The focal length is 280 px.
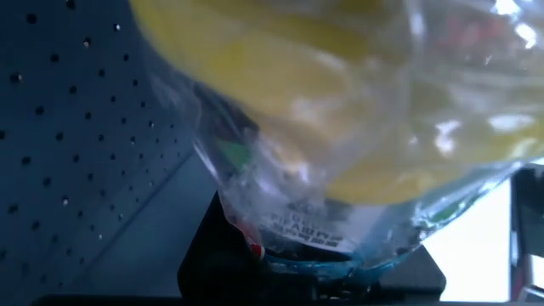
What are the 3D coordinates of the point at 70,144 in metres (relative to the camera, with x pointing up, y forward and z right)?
(0.011, 0.208, -0.152)

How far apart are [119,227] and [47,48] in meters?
0.188

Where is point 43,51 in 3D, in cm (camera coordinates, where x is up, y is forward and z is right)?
(6.6, 16.9, -14.1)

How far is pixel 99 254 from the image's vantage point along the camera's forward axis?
28.0 centimetres

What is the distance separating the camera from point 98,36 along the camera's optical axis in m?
0.198

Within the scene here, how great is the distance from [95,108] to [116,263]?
15.7cm

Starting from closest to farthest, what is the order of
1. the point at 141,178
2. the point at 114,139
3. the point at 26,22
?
the point at 26,22 < the point at 114,139 < the point at 141,178

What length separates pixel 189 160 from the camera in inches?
14.53

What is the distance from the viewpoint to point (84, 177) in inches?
9.10

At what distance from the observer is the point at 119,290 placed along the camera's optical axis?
10.35 inches

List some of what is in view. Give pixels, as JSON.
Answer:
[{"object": "plastic bag", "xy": [341, 127]}]

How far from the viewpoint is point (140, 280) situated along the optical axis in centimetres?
26.9

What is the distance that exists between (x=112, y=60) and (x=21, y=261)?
0.165 metres

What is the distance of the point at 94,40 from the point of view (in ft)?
0.645

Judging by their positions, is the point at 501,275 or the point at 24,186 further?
the point at 501,275

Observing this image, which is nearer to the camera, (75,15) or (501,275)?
(75,15)

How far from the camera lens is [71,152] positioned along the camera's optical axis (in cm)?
21.2
